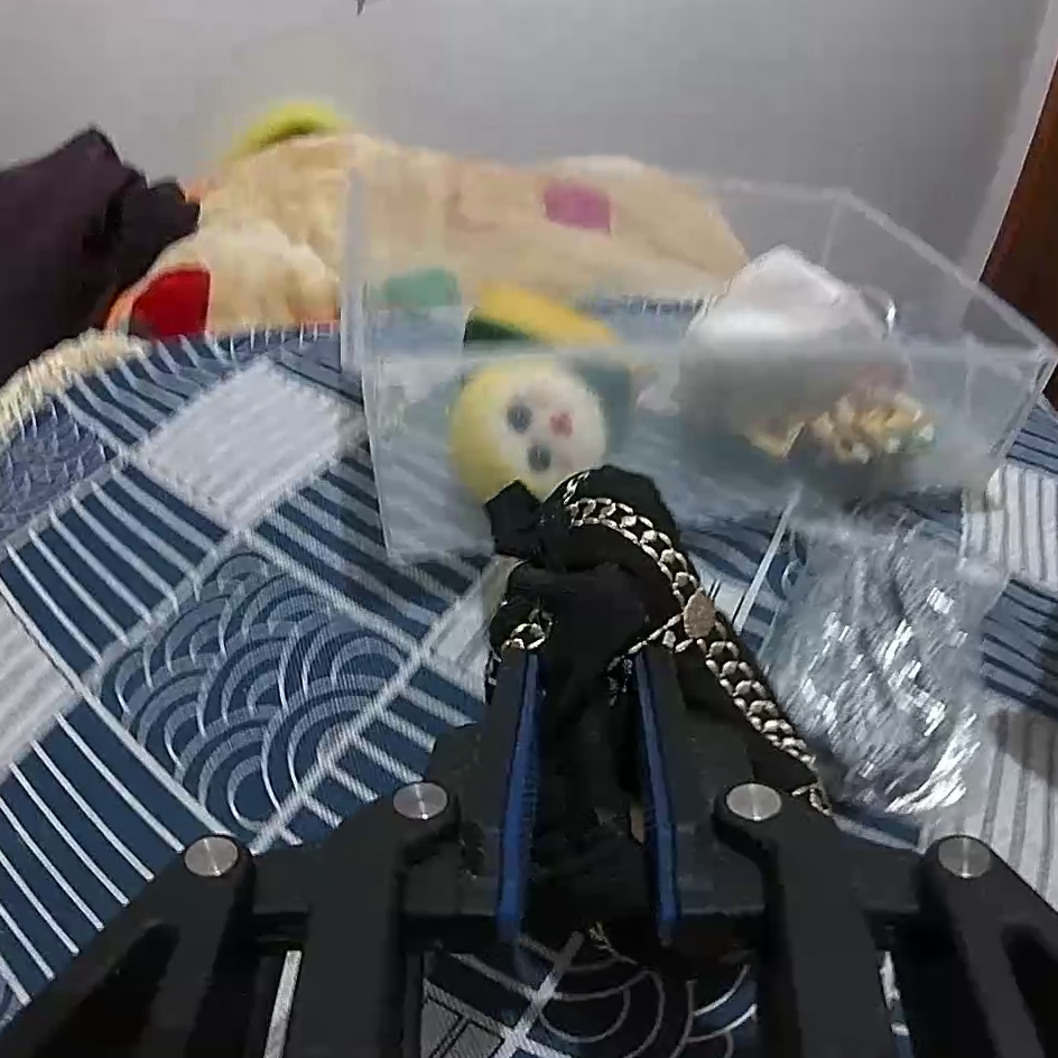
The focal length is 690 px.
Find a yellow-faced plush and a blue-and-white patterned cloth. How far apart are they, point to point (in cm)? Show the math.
Yellow-faced plush: pixel (530, 423), depth ≈ 17.8 cm
Blue-and-white patterned cloth: pixel (175, 634), depth ≈ 17.0 cm
Gap in the image plane ≈ 12.0 cm
Depth gap = 17.8 - 17.0 = 0.8 cm
Straight-line distance = √(gap in the image plane² + depth gap²) = √(12.0² + 0.8²) = 12.0 cm
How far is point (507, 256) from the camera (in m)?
0.305
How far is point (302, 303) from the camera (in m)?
0.553
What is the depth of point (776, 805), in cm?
7.6
